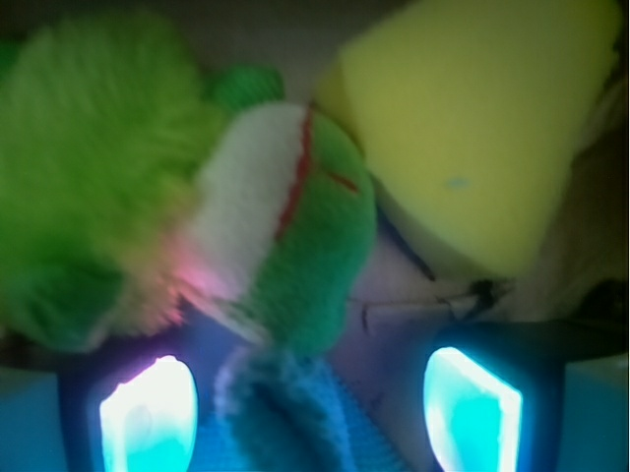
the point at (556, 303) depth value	8.0 cm
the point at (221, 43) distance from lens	6.2 cm
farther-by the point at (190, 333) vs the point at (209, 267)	3.3 cm
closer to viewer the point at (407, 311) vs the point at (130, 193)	The point at (130, 193)
